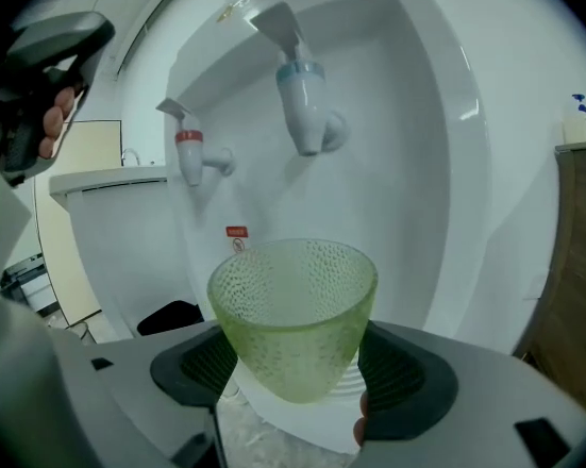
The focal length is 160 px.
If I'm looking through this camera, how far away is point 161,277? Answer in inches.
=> 22.2 in
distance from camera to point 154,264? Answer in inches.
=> 21.6 in
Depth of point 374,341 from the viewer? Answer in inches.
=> 2.5 in
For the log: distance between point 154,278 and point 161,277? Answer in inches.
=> 1.1 in
